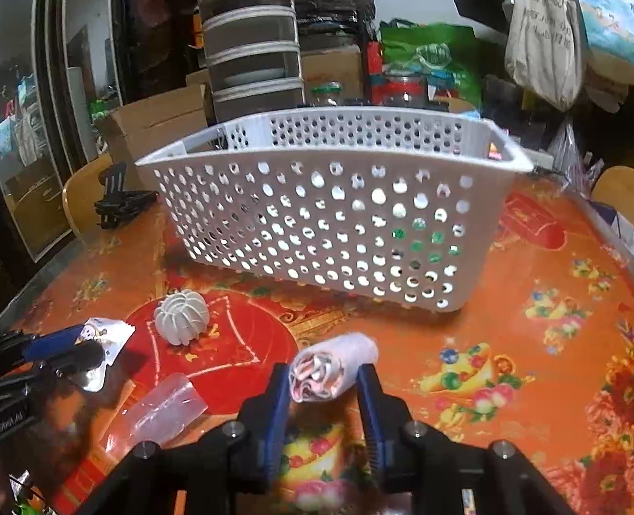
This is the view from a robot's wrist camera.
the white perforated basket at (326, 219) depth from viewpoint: 17.9 cm
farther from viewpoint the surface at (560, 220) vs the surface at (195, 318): the surface at (560, 220)
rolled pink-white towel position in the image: (334, 367)
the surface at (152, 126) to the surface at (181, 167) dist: 41.3 cm
